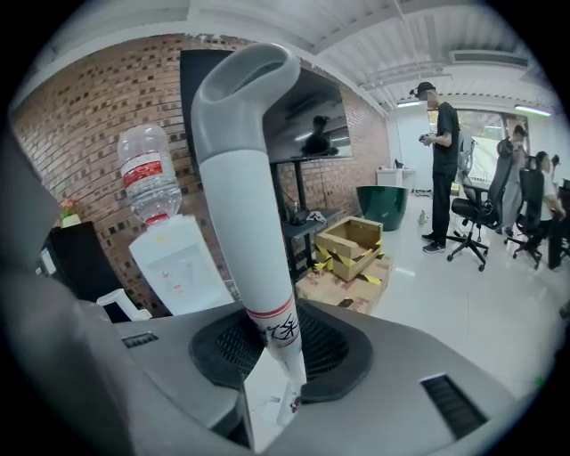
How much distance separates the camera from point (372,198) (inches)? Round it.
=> I'd estimate 63 inches.
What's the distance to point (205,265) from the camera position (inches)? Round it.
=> 23 inches or so.
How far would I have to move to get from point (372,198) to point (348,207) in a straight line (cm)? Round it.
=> My estimate is 55 centimetres.
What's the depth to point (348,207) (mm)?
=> That's 2133 millimetres.
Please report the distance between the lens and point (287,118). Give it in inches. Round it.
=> Somewhere near 27 inches.
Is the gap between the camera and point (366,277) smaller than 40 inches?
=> yes
